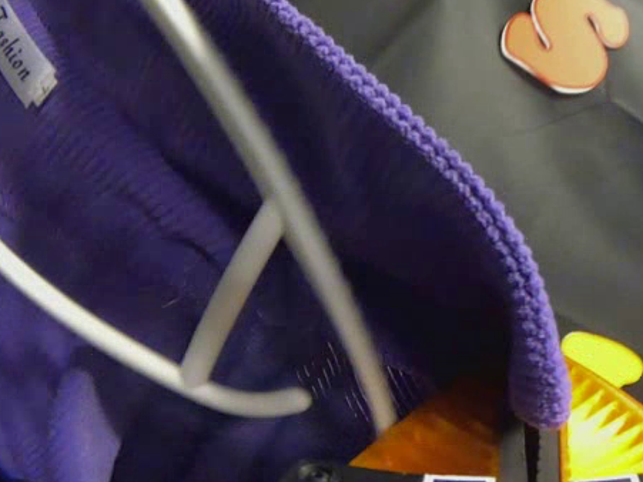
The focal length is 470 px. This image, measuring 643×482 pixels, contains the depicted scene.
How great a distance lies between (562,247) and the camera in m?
0.57

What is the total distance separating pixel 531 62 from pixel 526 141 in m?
0.15

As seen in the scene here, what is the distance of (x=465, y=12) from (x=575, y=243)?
1.451 feet

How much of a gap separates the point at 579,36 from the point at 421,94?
12.51 inches

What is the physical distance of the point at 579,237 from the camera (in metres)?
0.57

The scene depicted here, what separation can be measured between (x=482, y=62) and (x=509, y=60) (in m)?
0.05

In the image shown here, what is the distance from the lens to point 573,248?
57.3 centimetres

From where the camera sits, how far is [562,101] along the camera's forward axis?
59.0 cm

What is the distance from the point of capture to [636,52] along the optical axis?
59.1 centimetres

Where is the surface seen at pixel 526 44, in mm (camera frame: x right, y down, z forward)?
(304, -347, 594)

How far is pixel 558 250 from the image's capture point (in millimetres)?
575

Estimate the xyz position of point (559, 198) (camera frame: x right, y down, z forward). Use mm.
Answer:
(334, -62, 579)

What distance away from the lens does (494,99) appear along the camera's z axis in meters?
0.59

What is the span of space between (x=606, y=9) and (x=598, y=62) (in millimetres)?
148

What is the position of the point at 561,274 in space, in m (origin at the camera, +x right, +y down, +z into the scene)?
(0.324, 0.062, 0.571)

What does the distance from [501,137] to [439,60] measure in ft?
0.52

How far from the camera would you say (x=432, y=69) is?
0.60 metres

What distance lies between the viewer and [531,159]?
585 mm
